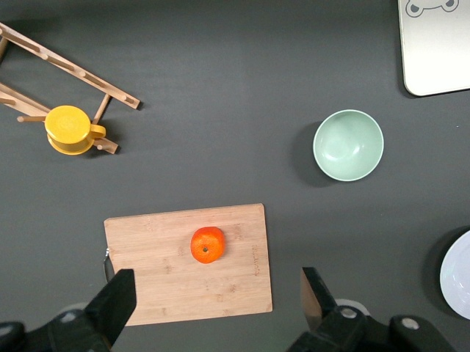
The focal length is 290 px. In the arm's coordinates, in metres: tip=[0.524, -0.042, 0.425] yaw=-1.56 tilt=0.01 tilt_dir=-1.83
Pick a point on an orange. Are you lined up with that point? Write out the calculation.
Orange: pixel (208, 244)
Going straight down, the gripper lands at: (230, 190)
Gap right in the picture ≈ -0.043 m
Gap up in the picture ≈ -0.094 m
Picture right, in the arm's axes = (cos(yaw), sin(yaw)) = (cos(-1.56), sin(-1.56)) = (0.011, -1.000)
Picture up, in the arm's axes = (-sin(yaw), cos(yaw)) = (1.000, 0.011)
Move = gap right × picture right + gap up × picture up = -0.043 × (0.011, -1.000) + (-0.094) × (1.000, 0.011) = (-0.094, 0.042) m
Goal = tip + move = (0.524, -0.042) + (-0.094, 0.042) = (0.430, 0.000) m
Length of the move = √((-0.094)² + 0.042²) = 0.103 m
Lined up (within 0.02 m)? 0.103 ≥ 0.02, so no
